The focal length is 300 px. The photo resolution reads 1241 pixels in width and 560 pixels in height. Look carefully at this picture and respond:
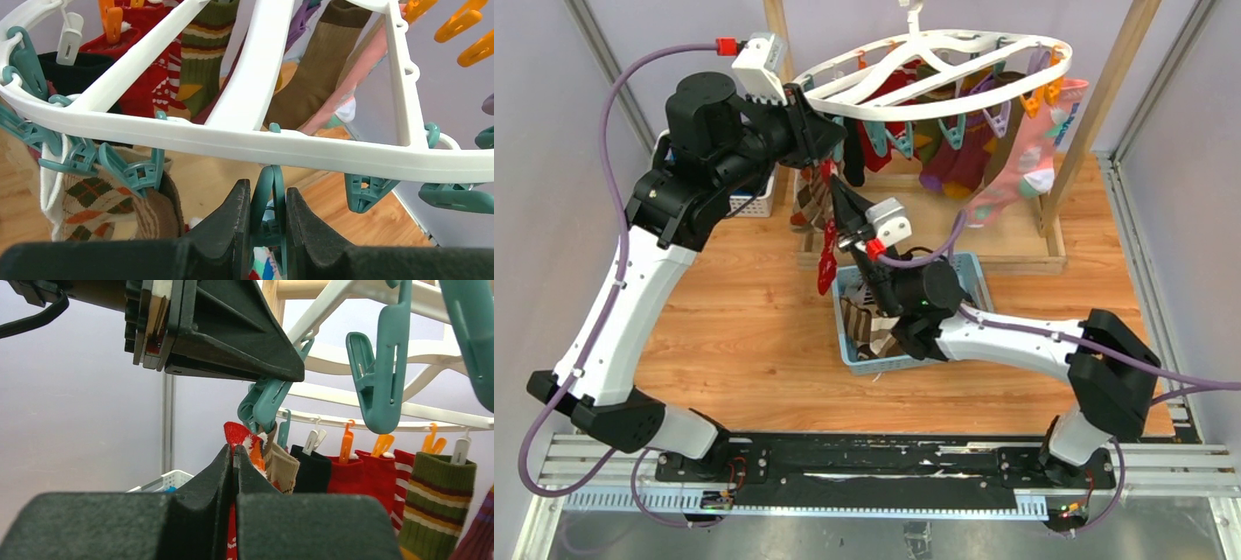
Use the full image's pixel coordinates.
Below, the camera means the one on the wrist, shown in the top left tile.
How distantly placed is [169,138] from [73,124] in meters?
0.05

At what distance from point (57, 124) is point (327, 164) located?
0.13 m

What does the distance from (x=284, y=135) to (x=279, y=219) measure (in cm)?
3.9

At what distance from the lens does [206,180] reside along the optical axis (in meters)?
0.64

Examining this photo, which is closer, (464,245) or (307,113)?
(307,113)

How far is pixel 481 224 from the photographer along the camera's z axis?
697 mm

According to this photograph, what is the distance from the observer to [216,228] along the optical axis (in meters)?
0.09

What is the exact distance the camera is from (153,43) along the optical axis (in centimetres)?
20.4

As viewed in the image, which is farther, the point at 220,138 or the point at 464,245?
the point at 464,245

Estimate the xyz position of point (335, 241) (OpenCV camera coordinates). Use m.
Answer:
(0.024, 0.027, 0.079)

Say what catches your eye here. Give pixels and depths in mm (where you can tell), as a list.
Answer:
- brown argyle sock [102, 207]
- teal clip [271, 194]: 132 mm

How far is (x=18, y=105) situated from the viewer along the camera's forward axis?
0.16 meters

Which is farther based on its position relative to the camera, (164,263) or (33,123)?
(33,123)

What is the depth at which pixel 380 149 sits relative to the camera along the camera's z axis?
105mm

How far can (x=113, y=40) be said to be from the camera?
36.9 centimetres

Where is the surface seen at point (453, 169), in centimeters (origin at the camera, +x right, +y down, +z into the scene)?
(7.4, 1.1, 10.1)

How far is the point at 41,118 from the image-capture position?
0.503ft

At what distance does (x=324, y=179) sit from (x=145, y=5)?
548 millimetres
